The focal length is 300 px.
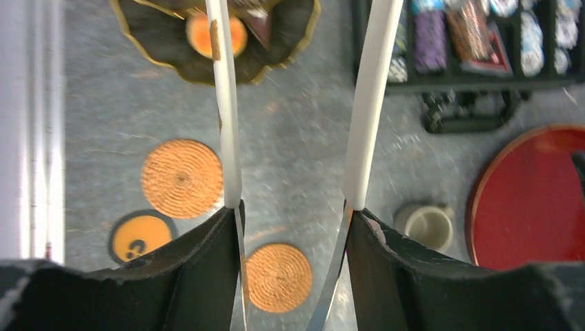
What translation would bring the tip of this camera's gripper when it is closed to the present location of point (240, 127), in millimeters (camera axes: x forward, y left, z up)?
(259, 76, 72)

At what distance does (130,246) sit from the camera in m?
0.396

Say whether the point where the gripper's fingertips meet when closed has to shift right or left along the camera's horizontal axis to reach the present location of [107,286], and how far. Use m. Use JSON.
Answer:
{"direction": "left", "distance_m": 0.026}

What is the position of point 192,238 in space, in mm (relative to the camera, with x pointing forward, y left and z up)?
(93, 33, -22)

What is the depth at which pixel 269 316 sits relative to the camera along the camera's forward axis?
0.426 meters

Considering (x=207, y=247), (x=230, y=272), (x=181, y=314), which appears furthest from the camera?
(x=230, y=272)

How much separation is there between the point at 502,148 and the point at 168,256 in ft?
1.718

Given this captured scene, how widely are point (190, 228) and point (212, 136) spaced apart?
0.426 ft

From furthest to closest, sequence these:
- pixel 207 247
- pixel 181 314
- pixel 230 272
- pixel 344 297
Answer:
pixel 344 297
pixel 230 272
pixel 207 247
pixel 181 314

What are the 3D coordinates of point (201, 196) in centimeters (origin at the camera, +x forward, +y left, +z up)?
(40.2, 12.8, -4.1)

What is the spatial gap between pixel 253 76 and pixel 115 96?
0.184 m

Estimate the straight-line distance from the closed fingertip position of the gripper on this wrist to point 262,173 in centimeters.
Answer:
27.0

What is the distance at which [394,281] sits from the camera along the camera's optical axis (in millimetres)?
70

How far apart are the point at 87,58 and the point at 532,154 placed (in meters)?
0.655

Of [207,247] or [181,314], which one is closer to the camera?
[181,314]

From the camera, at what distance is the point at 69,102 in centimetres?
37.9

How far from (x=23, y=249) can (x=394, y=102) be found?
56.3 centimetres

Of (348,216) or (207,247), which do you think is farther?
(348,216)

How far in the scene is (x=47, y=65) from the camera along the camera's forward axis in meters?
0.381

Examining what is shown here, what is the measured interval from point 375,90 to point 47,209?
0.476 m

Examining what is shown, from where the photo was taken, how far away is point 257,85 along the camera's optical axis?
0.409 m

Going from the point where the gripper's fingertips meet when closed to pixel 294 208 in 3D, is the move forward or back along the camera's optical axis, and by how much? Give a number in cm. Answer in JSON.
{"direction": "forward", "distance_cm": 27.4}

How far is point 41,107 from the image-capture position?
1.270 ft

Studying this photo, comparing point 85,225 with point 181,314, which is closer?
point 181,314

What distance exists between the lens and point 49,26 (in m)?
0.378

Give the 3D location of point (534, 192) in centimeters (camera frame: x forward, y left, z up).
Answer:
(46.9, -37.6, -4.1)

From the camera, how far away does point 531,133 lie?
0.460 m
